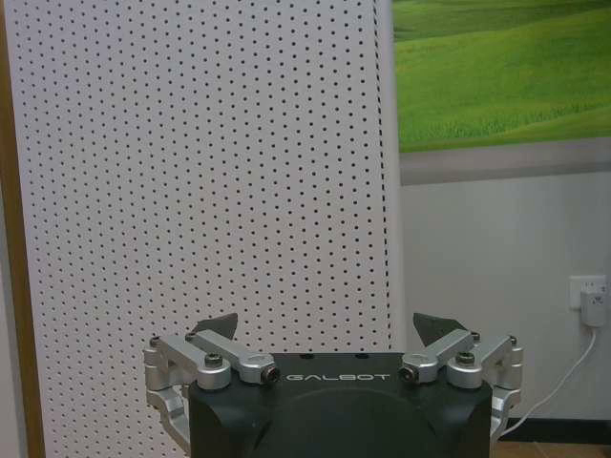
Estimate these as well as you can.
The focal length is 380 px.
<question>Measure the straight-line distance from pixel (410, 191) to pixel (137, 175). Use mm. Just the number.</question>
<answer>703</answer>
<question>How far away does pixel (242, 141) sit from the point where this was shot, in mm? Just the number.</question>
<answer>509</answer>
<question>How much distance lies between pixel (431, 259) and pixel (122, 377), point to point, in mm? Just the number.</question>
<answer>772</answer>
